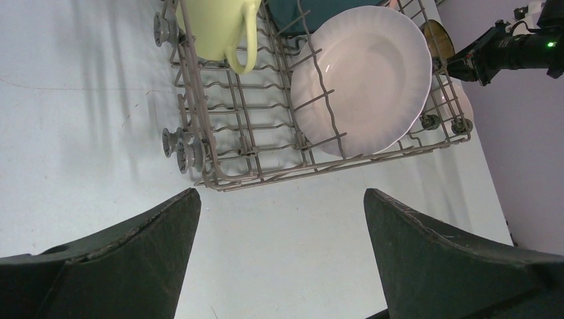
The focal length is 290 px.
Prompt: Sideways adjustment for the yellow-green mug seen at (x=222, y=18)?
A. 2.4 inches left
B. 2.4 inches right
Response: A.

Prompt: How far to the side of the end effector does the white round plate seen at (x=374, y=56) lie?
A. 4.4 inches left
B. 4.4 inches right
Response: B.

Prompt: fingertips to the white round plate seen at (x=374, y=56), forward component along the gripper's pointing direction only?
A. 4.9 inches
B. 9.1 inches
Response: B.

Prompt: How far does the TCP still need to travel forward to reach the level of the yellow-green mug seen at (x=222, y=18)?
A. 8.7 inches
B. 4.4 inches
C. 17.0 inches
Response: A.

